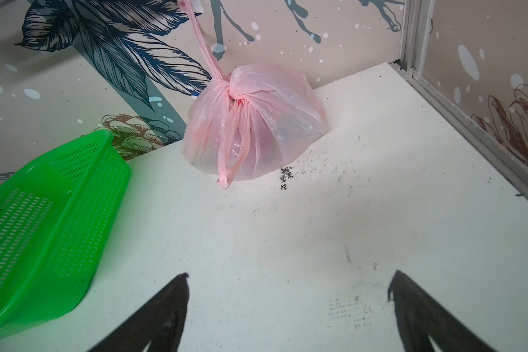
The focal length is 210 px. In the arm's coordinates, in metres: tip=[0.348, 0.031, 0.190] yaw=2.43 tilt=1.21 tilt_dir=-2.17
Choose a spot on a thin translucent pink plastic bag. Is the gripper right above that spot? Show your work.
Thin translucent pink plastic bag: at (256, 114)
Spot straight below the gripper: (338, 326)
Offset right in the picture ~ -0.078 m
Offset up in the picture ~ 0.255 m
Picture right, in the arm's axes = (cos(yaw), sin(yaw)) = (cos(2.43), sin(2.43)) = (-0.757, 0.653)
Picture up, in the arm's axes = (-sin(yaw), cos(yaw)) = (-0.653, -0.757)
Move = offset right * picture right + offset up * picture up = -0.078 * (-0.757, 0.653) + 0.255 * (-0.653, -0.757) = (-0.107, -0.244) m
New position = tip + move = (0.348, 0.031) + (-0.107, -0.244) = (0.241, -0.213) m
Distance to move = sqrt((-0.107)**2 + (-0.244)**2) = 0.266 m
Lined up (within 0.02 m)? 0.266 >= 0.02, so no
